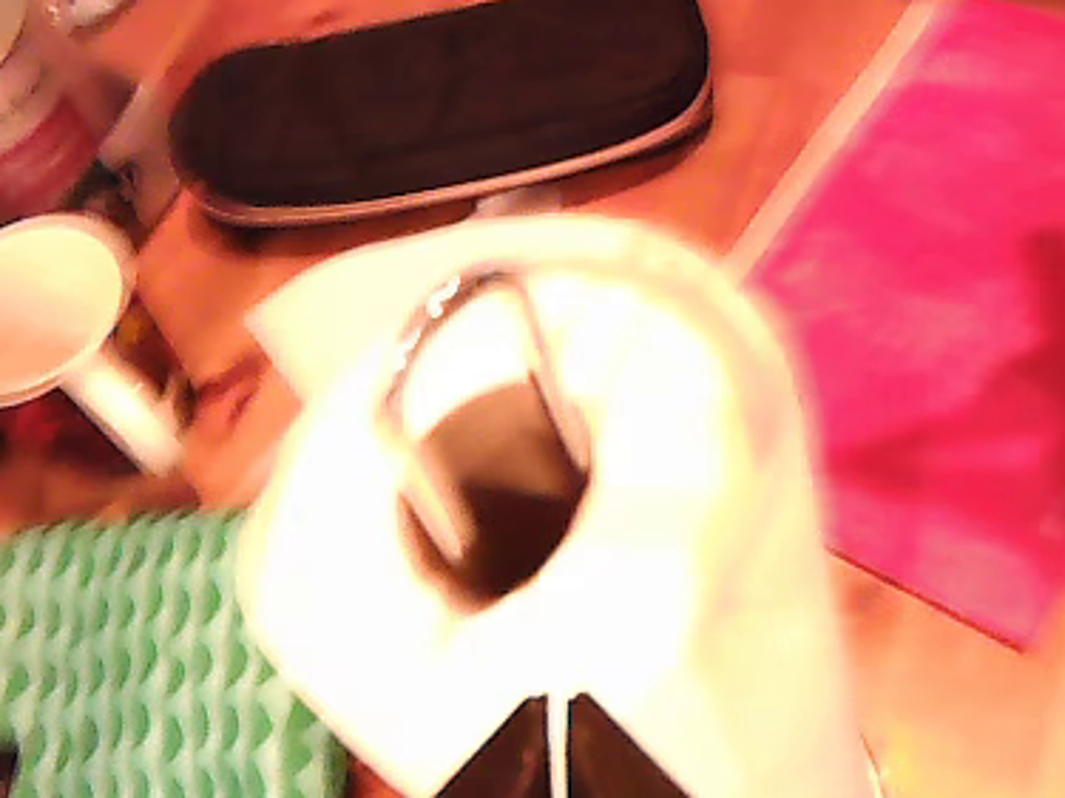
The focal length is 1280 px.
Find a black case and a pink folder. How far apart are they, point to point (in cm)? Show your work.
Black case: pixel (566, 78), depth ≈ 53.6 cm
Pink folder: pixel (1009, 254), depth ≈ 49.5 cm
Gap in the image plane ≈ 18.7 cm
Depth gap = 53.6 - 49.5 = 4.1 cm
Straight-line distance = √(gap in the image plane² + depth gap²) = √(18.7² + 4.1²) = 19.1 cm
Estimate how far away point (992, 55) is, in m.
0.545
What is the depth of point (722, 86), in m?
0.571
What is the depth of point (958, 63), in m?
0.547
